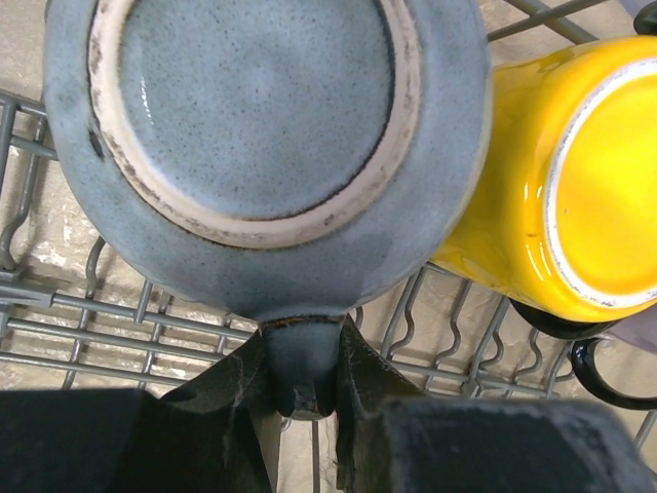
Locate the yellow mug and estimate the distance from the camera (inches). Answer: (575,175), 4.1 inches
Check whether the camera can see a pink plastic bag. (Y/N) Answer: N.
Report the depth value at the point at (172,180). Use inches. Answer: 3.1 inches.
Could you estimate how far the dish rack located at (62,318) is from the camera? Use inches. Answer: 6.6 inches.
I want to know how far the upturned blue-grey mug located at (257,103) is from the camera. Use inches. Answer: 3.0 inches.
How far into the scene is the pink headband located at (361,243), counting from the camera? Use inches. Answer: No pink headband visible.
